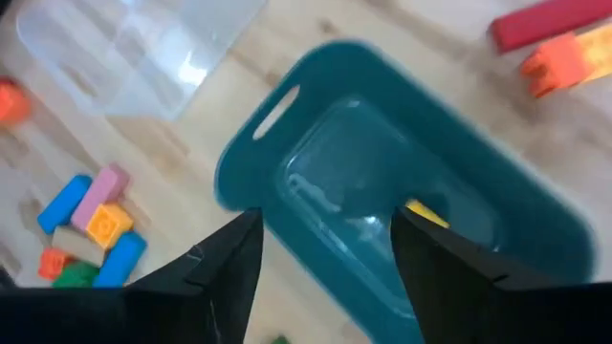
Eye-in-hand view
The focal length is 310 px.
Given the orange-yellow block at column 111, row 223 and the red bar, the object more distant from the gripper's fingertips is the orange-yellow block.
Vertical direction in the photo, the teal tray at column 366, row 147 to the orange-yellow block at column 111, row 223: down.
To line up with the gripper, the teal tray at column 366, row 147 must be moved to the left in this image.
